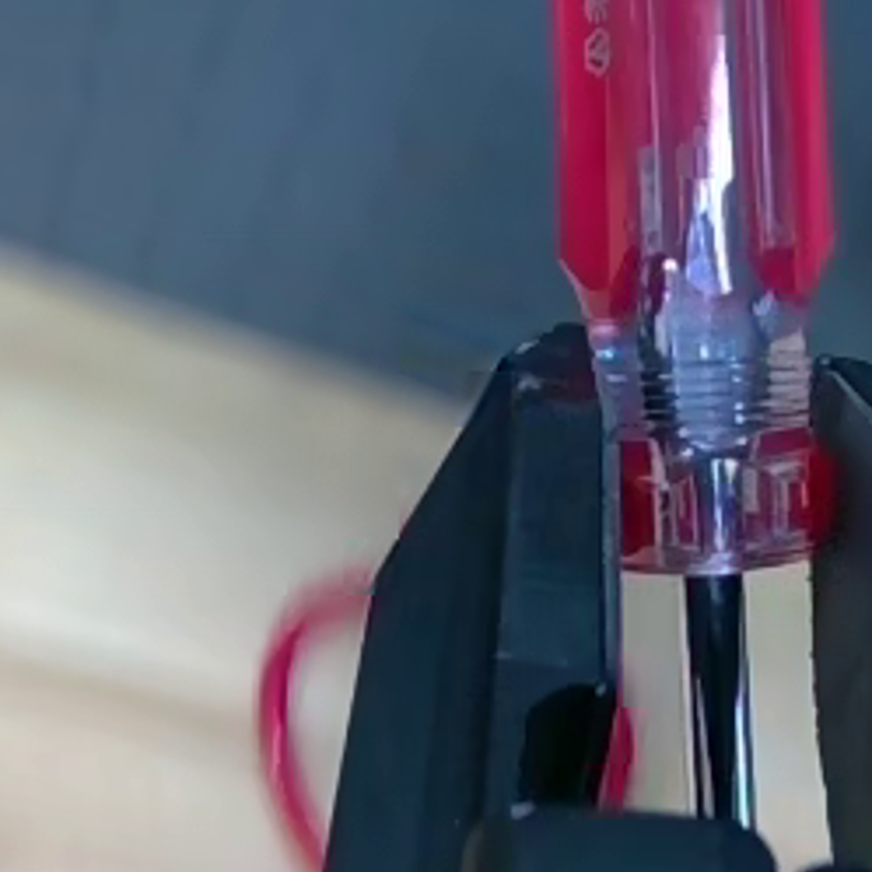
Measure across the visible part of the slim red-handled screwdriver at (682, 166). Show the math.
True size: about 2.2 cm
Edge pixels: (562, 172), (824, 161)
Size in pixels = sqrt((824 - 562)^2 + (172 - 161)^2) = 262 px
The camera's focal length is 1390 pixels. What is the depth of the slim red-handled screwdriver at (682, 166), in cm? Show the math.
Distance from the camera = focal length * true size / size in pixels = 1390 * 2.2 / 262 = 11.7 cm
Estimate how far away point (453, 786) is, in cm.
7.6
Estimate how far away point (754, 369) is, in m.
0.11
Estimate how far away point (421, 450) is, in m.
0.38
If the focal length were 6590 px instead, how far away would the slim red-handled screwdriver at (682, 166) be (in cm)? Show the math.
Distance from the camera = focal length * true size / size in pixels = 6590 * 2.2 / 262 = 55.3 cm
